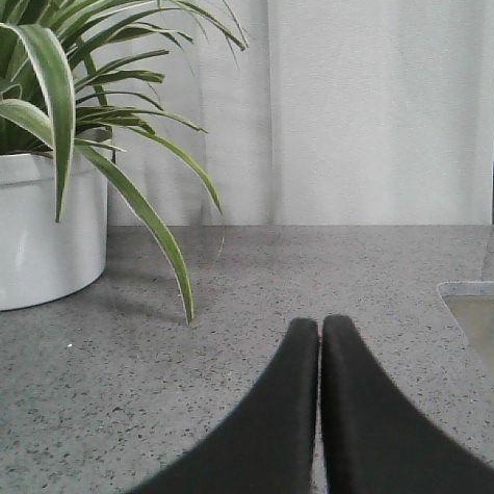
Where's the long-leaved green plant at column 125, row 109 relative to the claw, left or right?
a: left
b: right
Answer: a
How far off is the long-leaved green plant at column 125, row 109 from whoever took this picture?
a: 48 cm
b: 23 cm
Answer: a
